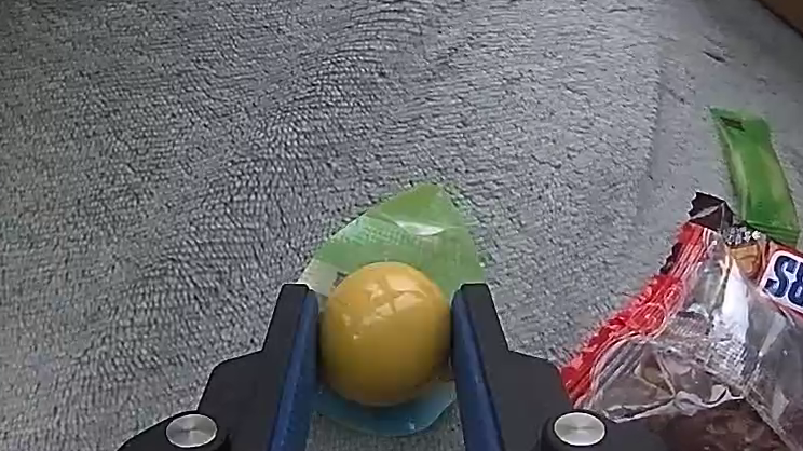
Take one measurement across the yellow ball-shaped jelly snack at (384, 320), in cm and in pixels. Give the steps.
Real size ≈ 2.6 cm
Edges: (384, 262), (384, 406)
Size in the image = 406 − 262 = 144 px
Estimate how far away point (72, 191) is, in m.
0.129
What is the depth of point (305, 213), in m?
0.138
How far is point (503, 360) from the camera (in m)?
0.093
